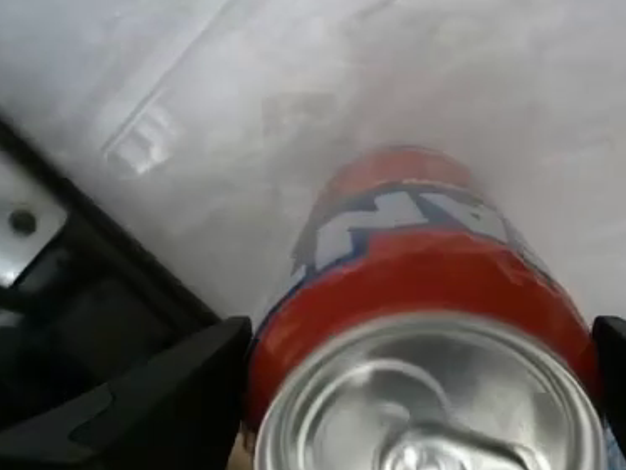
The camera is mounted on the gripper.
[request] Taking depth into account, what's the distance between the red-orange can located at (412, 272) and the point at (202, 296)? Tell me briefly.
[reply] Around 14.8 cm.
[request] distance from camera to the red-orange can located at (412, 272)? Tell me briefly.
[reply] About 7.9 cm from the camera.
[request] Work out how far the point at (598, 262) is from the camera's viewpoint. Tell me briefly.
[reply] Looks like 19.2 cm.
[request] What is the depth value of the point at (20, 242)? Tell me briefly.
[reply] Looks like 19.1 cm.
[request] What's the camera's distance to the point at (202, 296)? Tell me briefly.
[reply] 21.4 cm.
[request] How much distance separates the camera from the point at (215, 51)? Tell me briefly.
[reply] Looks like 18.6 cm.
[request] How far is it from the point at (20, 242) over to the point at (598, 262)? Tell me briefly.
[reply] approx 20.3 cm
